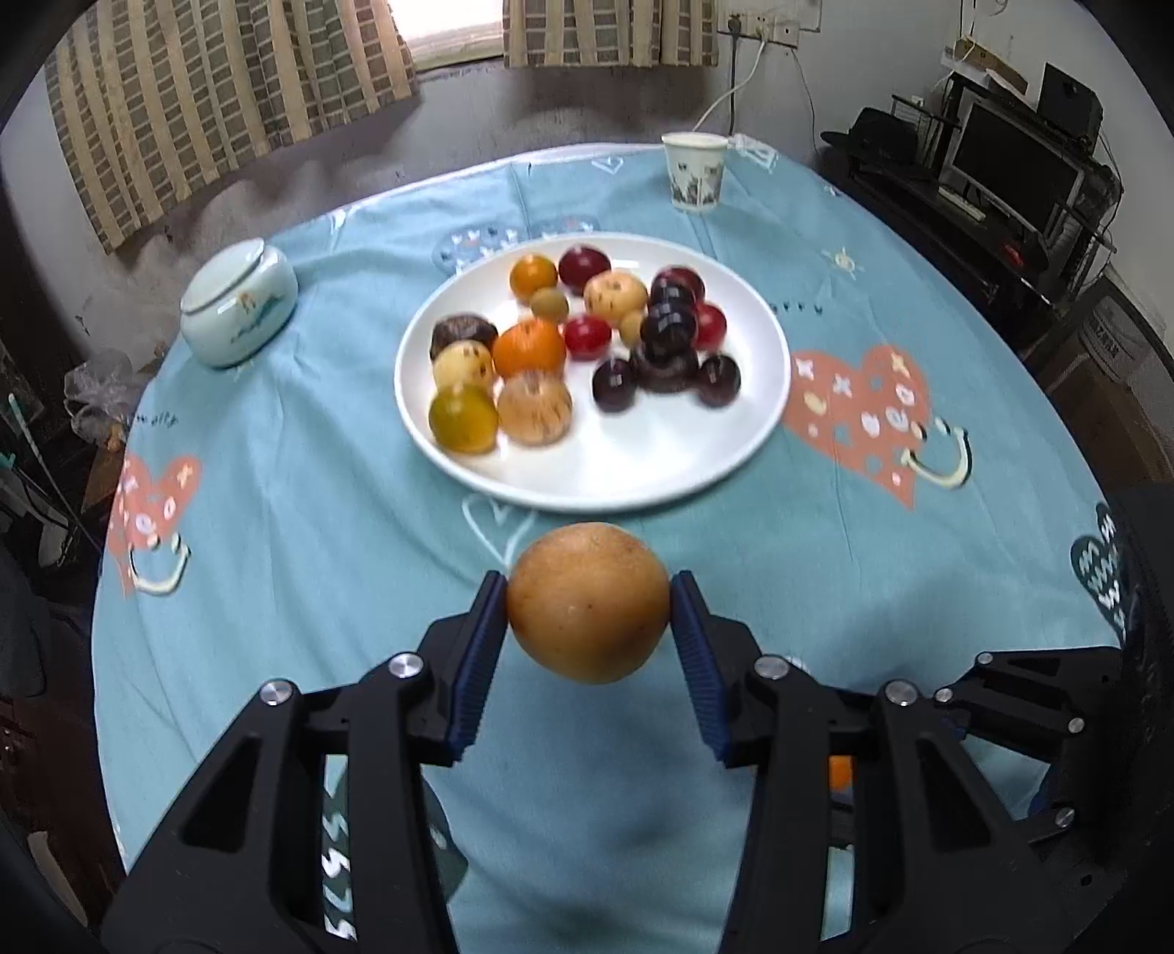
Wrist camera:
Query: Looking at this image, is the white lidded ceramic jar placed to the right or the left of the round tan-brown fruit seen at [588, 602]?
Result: left
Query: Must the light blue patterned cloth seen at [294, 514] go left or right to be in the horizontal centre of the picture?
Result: right
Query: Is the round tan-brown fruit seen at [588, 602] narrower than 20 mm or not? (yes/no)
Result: no
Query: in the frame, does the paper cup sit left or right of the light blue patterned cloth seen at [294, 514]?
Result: right
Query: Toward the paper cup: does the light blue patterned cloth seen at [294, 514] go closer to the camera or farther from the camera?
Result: farther
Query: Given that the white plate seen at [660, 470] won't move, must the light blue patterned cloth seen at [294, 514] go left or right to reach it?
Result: right
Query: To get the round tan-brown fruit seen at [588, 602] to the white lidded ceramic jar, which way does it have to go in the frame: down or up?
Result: up
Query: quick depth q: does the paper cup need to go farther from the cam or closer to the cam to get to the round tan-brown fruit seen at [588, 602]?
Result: closer
